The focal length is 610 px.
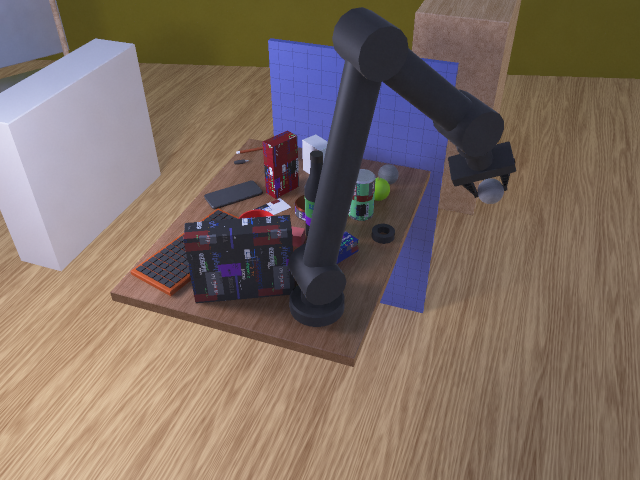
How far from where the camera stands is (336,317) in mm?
1294

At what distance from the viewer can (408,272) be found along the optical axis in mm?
2307

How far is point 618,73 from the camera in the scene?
4086 millimetres

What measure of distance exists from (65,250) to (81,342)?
49.6 centimetres

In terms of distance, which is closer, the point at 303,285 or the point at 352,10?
the point at 352,10

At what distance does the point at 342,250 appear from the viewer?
4.720ft

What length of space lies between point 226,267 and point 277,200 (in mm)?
404

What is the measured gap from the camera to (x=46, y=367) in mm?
2209

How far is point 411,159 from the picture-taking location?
201.0 centimetres

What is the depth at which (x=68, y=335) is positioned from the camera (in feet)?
7.64

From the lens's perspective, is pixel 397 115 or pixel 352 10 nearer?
pixel 352 10

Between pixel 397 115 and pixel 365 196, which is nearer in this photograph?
pixel 365 196

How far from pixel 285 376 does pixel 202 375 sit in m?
0.30

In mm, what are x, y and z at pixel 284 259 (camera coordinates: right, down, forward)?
(-76, 42, 1302)

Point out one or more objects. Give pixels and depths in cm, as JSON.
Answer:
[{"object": "box", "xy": [239, 258], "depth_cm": 128.5}]

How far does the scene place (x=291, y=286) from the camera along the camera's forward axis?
1.35 meters

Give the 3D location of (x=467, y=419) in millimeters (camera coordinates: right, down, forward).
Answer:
(490, 596, 2027)

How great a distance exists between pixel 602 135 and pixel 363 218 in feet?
8.23
